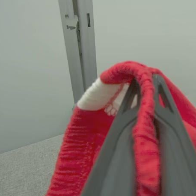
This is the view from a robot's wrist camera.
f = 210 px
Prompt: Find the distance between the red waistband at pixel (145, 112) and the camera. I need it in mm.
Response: 81 millimeters, roughly.

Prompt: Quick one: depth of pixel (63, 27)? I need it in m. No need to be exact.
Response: Looks like 0.54 meters.

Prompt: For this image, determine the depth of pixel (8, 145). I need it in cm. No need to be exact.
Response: Pixel (8, 145) sits about 66 centimeters away.

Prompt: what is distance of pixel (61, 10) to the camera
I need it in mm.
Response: It's 516 millimeters away.

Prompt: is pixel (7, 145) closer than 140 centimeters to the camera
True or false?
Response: true

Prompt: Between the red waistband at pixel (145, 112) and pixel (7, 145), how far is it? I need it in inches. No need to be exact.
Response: About 26 inches, straight-line.

